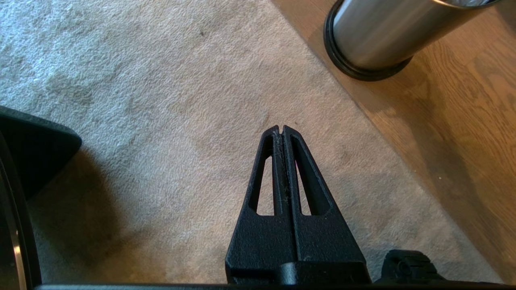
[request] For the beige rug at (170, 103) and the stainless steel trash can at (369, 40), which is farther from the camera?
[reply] The beige rug.
